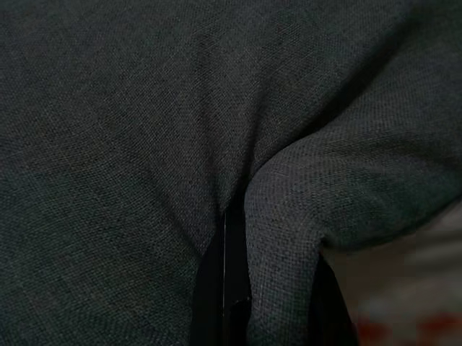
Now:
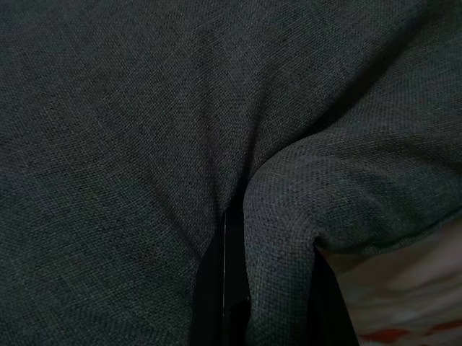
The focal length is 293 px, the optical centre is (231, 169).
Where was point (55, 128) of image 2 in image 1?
moved
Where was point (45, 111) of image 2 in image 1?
moved
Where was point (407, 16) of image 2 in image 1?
moved
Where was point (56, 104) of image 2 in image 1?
moved
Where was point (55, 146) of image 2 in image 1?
moved
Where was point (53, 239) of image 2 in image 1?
moved
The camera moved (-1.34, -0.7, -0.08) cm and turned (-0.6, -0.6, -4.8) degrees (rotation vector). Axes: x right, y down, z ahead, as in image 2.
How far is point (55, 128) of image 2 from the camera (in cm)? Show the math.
Match in image 1: it moved, so can't triangulate
Depth ≈ 8.5 cm
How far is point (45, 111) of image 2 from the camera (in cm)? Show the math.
Match in image 1: it moved, so can't triangulate
Depth ≈ 8.7 cm
